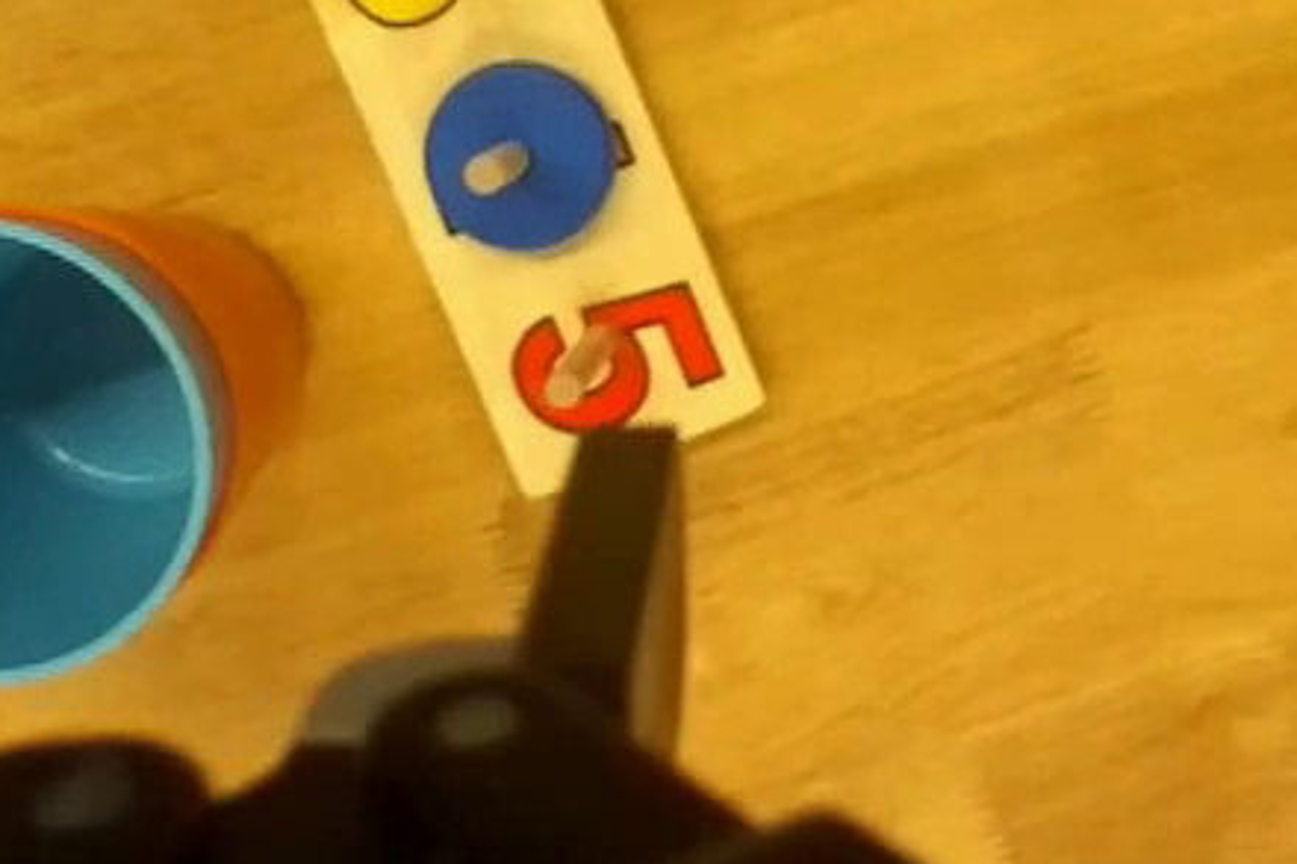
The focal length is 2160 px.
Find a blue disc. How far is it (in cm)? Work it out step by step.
Position in the image: (511, 104)
Opposite edges: (425, 157), (617, 157)
Apparent size = 617 - 425 = 192 px
Real size ~ 3.9 cm
Depth = focal length * real size / apparent size = 2160 * 3.9 / 192 = 43.9 cm
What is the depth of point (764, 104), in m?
0.448
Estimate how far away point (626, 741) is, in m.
0.113
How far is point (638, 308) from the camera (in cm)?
44.5
